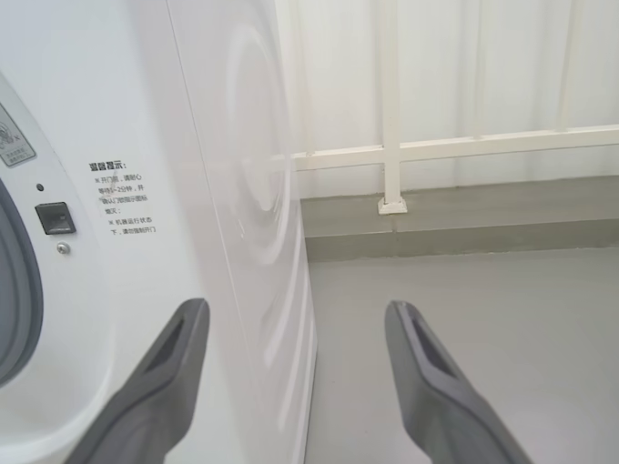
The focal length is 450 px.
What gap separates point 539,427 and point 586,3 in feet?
3.02

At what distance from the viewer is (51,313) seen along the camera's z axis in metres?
0.33

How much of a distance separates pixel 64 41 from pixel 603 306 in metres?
0.97

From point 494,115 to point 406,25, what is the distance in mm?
308

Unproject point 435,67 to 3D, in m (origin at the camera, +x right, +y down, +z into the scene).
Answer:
(0.299, -0.391, 1.127)

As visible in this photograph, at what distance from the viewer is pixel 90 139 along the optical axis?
24.9 centimetres

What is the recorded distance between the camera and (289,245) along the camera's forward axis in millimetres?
600

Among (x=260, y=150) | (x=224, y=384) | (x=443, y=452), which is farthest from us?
(x=260, y=150)

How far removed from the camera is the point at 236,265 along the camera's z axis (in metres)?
0.35

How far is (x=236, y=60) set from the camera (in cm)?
38.2

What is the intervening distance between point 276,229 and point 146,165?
27.4cm

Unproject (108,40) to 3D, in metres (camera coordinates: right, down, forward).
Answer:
(-0.101, -0.096, 0.226)

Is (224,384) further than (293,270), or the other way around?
(293,270)

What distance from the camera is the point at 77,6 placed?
22.1 cm

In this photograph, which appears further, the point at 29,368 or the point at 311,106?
the point at 311,106

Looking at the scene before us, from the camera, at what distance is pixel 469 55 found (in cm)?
110.8

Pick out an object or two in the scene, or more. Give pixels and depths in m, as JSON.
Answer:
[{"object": "white rail post", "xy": [390, 187], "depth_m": 1.239}, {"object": "low grey step", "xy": [567, 222], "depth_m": 1.073}]

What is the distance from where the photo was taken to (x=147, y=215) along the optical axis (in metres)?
0.27
